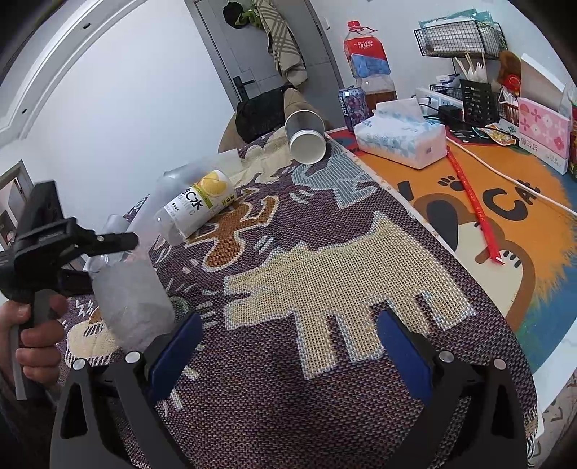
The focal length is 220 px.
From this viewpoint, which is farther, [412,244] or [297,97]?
[297,97]

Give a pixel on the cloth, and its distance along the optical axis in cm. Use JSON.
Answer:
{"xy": [324, 288], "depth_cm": 17.1}

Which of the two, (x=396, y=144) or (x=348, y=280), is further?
(x=396, y=144)

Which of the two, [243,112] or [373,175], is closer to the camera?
[373,175]

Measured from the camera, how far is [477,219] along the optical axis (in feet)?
0.547

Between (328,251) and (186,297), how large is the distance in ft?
0.517

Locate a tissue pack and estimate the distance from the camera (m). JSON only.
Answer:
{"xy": [400, 141], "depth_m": 0.256}

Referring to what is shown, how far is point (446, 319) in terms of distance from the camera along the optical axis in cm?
11.2

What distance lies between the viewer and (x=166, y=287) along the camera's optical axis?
0.810ft

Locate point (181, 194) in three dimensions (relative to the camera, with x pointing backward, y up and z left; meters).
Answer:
(-0.302, 0.079, 0.163)

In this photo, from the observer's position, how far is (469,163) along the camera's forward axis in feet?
0.775

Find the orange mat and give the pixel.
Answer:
(522,201)

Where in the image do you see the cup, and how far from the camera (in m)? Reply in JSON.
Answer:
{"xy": [133, 299], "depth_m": 0.146}

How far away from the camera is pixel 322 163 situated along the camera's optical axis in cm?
35.3

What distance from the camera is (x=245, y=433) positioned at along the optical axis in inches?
4.06

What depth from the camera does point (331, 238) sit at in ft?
0.695

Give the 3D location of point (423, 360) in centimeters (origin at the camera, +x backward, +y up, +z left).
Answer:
(-6.3, -4.2, -5.0)

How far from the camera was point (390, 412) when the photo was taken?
8.9cm

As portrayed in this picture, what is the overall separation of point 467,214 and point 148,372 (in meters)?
0.281

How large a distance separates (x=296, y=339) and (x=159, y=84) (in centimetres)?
200.3

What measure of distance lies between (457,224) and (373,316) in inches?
5.33
